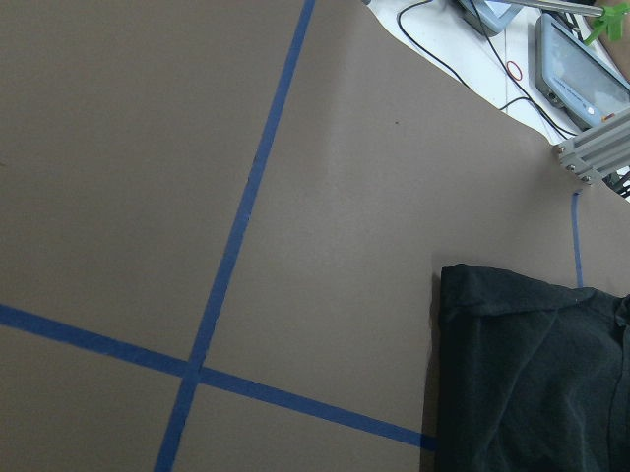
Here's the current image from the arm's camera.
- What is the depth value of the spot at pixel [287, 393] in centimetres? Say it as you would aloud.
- thirty-one centimetres
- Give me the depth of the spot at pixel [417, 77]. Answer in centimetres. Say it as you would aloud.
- fifty centimetres
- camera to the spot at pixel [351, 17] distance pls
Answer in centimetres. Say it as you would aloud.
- forty-eight centimetres
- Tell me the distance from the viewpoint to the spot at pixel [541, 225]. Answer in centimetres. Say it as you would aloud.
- fifty-three centimetres
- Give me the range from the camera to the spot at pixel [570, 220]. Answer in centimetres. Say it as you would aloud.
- fifty-six centimetres
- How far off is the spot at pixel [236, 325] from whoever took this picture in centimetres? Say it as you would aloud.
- thirty centimetres
